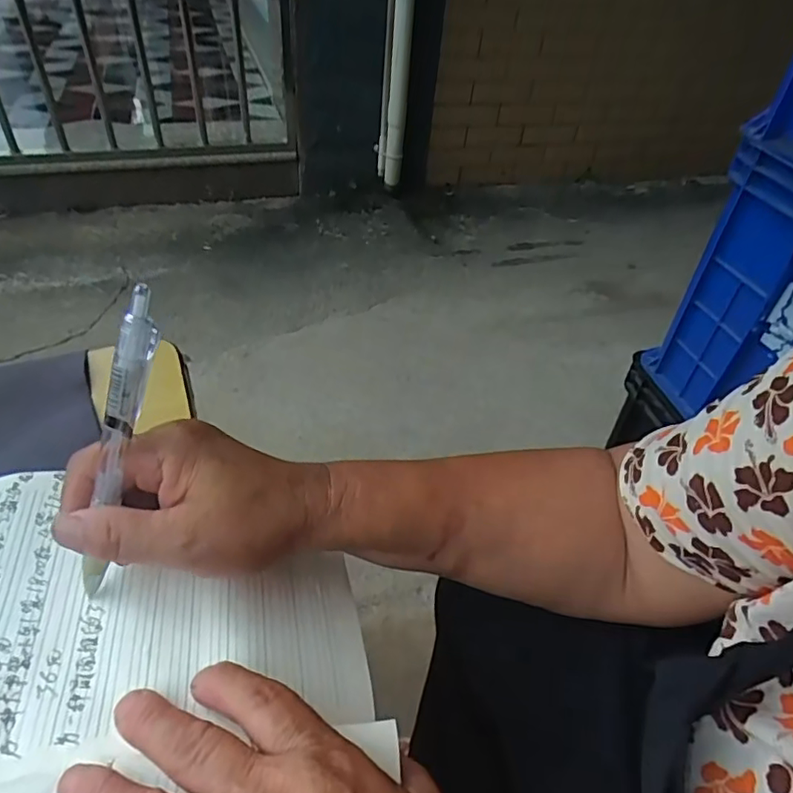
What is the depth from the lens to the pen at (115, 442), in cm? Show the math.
Opposite edges: (149, 288), (82, 581)
True span across the view ~ 12.9 cm
Span in pixels = sqrt((149 - 82)**2 + (581 - 288)**2) = 301 px
Focal length ~ 560 px
Depth = focal length * true span / span in pixels = 560 * 12.9 / 301 = 24.0 cm
